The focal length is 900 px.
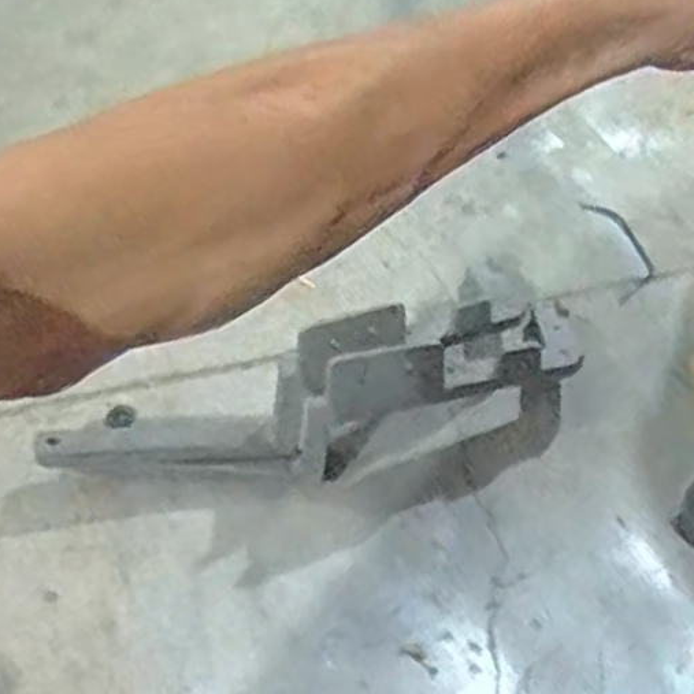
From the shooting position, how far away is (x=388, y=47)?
296 millimetres

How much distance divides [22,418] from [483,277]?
49.3 cm

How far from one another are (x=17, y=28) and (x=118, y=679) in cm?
94.9

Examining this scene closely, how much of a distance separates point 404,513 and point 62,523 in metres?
0.296

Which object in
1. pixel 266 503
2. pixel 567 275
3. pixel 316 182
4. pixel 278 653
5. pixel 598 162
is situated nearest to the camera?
pixel 316 182

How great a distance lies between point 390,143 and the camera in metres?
0.299

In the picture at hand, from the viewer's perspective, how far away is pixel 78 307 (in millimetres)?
284

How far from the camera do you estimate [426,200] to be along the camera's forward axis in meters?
0.961

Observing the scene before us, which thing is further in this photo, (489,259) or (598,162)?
(598,162)

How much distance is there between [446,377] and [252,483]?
0.194 meters

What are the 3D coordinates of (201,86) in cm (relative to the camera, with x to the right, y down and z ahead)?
(-4.7, -8.4, 28.5)

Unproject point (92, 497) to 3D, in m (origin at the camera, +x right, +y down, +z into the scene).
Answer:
(-0.223, 0.132, 0.787)

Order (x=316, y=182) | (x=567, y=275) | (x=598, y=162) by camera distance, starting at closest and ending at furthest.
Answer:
(x=316, y=182), (x=567, y=275), (x=598, y=162)

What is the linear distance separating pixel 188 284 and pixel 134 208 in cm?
3.2

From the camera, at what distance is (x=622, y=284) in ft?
3.182

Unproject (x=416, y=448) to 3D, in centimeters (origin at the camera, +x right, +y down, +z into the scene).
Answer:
(6.5, 9.4, 84.6)

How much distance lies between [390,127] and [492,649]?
0.533 metres

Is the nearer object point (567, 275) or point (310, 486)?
point (310, 486)

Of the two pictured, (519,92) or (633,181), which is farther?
(633,181)

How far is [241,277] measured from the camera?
30.2cm

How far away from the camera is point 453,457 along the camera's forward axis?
823 mm

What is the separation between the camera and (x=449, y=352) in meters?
0.829

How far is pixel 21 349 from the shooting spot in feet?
0.910
